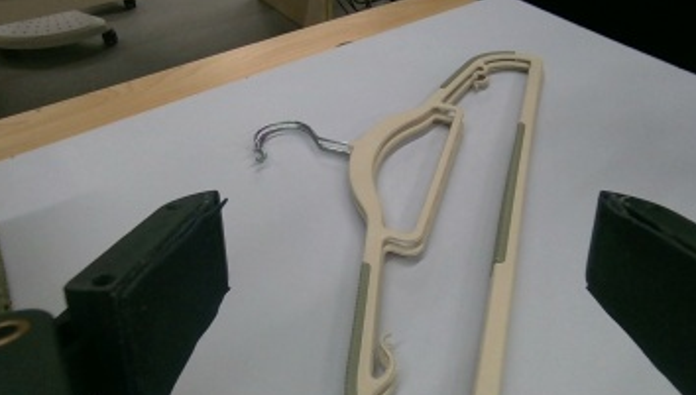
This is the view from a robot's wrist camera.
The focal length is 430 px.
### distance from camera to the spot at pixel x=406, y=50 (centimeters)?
approximately 46.0 cm

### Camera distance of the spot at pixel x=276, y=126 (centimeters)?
approximately 36.4 cm

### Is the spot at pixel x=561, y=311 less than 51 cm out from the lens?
yes

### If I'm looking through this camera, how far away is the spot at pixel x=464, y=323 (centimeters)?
approximately 24.3 cm

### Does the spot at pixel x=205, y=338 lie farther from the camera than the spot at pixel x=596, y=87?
no

